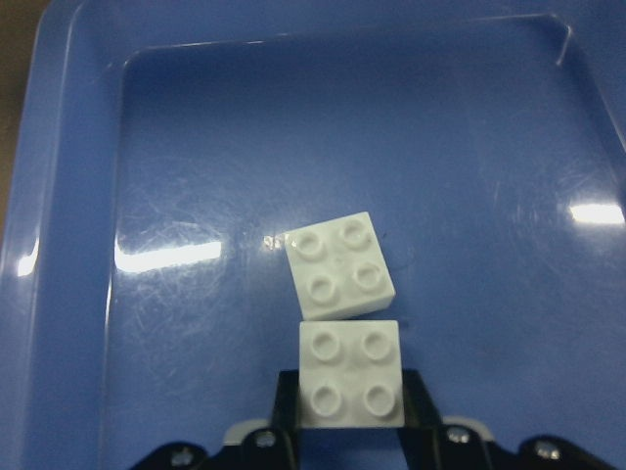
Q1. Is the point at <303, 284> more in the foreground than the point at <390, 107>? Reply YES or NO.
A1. YES.

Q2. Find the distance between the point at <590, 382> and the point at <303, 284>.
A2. About 10.7 centimeters.

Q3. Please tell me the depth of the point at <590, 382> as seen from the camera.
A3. About 15.9 centimeters.

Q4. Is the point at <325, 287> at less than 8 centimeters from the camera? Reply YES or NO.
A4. NO.

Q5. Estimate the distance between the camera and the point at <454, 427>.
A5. About 11.5 centimeters.

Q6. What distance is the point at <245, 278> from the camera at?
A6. About 17.6 centimeters.

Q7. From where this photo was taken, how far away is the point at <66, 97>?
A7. About 17.4 centimeters.

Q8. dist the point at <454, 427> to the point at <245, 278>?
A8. About 9.3 centimeters.

